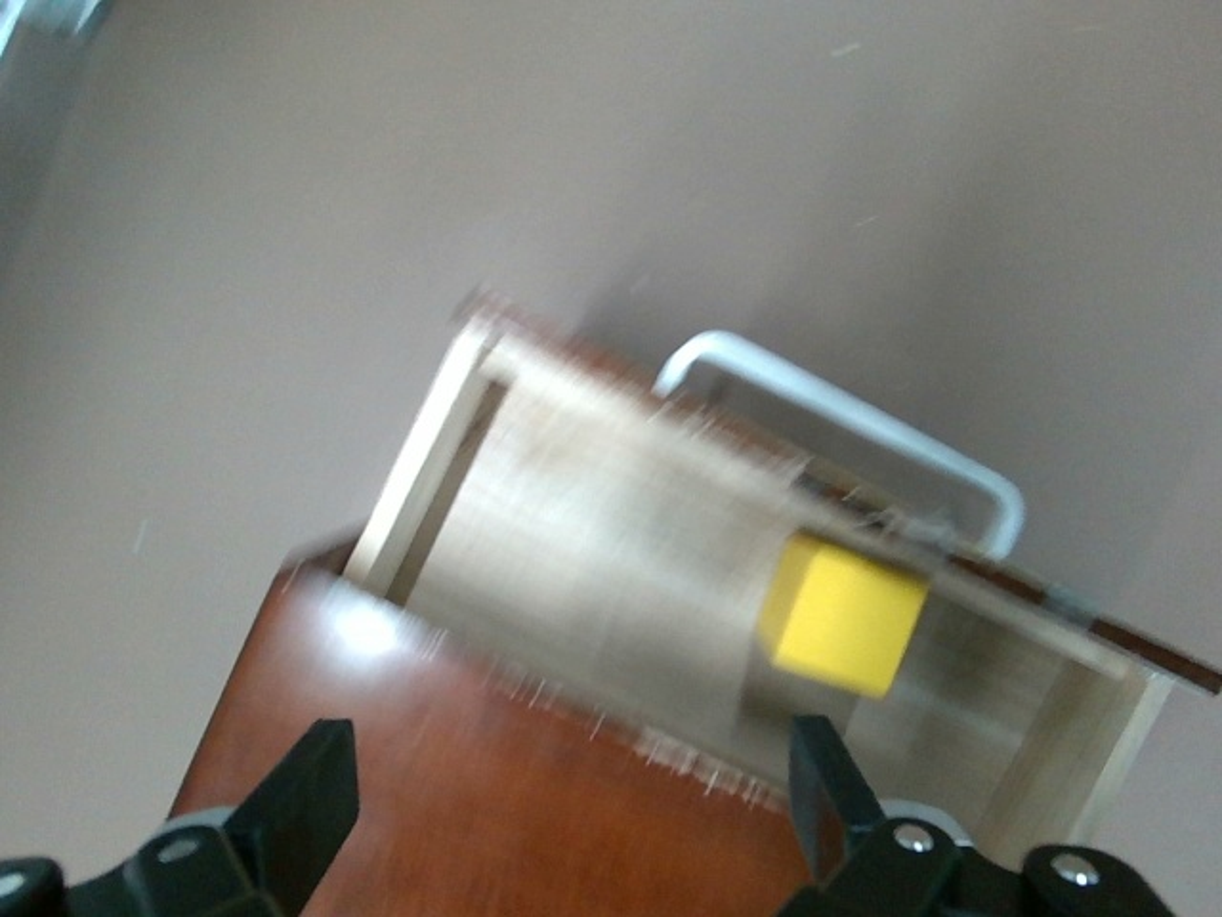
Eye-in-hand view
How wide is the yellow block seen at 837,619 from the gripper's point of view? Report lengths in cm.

About 5.9 centimetres

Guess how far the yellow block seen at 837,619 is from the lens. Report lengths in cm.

About 30.3 centimetres

